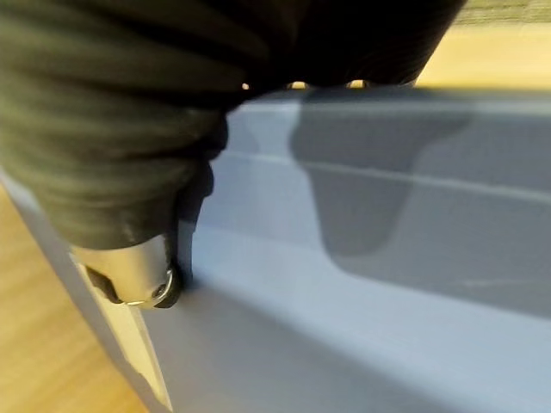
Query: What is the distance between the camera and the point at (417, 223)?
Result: Approximately 0.060 m
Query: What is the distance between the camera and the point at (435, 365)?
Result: Approximately 0.070 m
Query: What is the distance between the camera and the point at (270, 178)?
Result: Approximately 0.073 m
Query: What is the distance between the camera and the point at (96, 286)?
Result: Approximately 0.107 m
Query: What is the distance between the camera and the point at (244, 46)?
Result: Approximately 0.058 m
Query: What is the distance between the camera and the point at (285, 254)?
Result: Approximately 0.083 m
